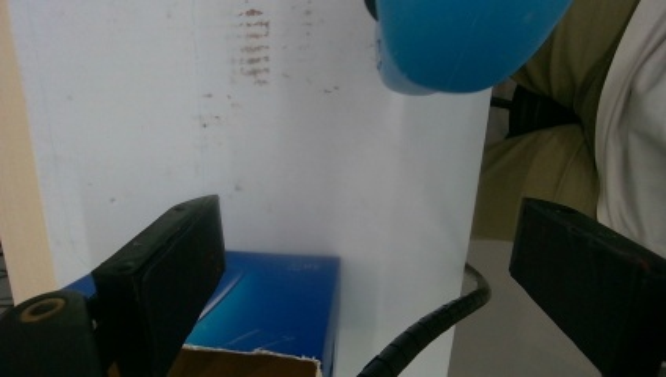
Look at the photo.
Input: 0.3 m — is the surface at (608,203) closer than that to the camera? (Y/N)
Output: N
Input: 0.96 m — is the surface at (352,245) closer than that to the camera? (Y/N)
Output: Y
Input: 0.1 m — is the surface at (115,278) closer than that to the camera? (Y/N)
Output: Y
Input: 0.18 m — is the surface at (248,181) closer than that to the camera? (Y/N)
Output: N
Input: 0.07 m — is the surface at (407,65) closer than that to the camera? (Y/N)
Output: N
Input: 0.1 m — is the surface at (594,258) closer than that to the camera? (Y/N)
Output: Y
